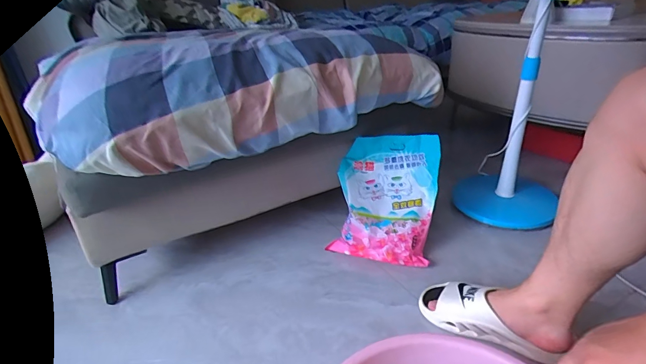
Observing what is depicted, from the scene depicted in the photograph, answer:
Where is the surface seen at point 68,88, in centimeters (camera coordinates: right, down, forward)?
(-46.3, -17.0, 67.7)

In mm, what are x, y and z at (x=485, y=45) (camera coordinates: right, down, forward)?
(605, -509, 1382)

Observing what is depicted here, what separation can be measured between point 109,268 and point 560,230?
90.9 centimetres

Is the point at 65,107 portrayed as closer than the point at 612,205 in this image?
No

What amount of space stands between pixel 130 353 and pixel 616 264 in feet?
2.778

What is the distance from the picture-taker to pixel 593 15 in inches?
49.80

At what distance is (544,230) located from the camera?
1006mm

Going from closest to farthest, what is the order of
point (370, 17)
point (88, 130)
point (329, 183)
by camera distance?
1. point (88, 130)
2. point (329, 183)
3. point (370, 17)

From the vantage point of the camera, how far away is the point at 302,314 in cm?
79.2

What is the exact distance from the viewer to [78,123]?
1.984ft

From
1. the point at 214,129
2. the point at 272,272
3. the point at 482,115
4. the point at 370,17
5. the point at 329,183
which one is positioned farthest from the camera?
the point at 370,17

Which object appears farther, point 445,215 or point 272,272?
point 445,215

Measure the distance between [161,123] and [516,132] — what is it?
90.9 cm

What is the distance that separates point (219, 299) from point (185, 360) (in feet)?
0.528

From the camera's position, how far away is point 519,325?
2.151 feet

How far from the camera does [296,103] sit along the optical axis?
778 millimetres

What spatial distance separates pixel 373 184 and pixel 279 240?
30.3cm

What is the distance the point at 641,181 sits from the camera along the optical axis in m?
0.457

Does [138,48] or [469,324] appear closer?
[469,324]

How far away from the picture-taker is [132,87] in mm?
663

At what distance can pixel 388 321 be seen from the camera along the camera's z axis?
2.502 ft

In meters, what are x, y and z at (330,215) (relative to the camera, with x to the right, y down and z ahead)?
(0.024, 0.102, 1.137)

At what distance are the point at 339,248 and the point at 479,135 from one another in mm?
1221
